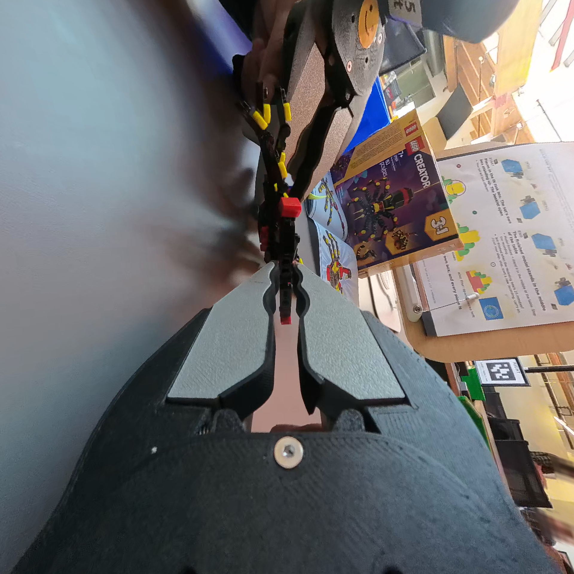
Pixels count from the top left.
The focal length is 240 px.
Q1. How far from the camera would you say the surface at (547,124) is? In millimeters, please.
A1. 4603 millimeters

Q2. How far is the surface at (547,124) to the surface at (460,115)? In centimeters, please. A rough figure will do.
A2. 515 centimeters

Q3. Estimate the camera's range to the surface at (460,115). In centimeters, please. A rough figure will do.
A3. 167 centimeters

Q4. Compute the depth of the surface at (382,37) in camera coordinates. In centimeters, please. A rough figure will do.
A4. 18 centimeters

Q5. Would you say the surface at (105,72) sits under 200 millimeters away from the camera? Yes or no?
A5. yes

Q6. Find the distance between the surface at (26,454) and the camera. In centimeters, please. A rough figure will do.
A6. 8 centimeters

